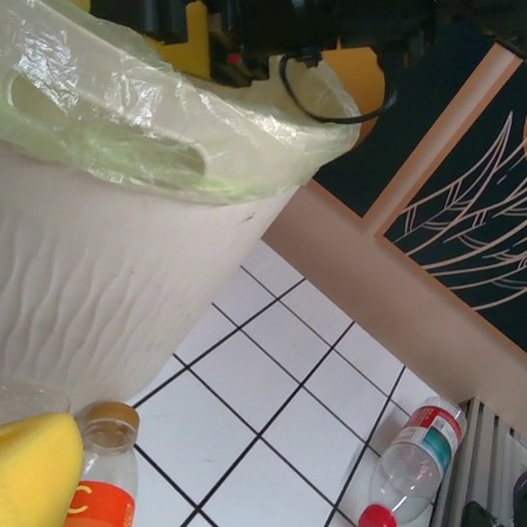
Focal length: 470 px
remaining stroke from the jaw tips to the orange-capped bottle:
12 cm
Up or down in image to aim the jaws at the orange-capped bottle:
down
the orange-capped bottle horizontal offset from tool tip:
13 cm left
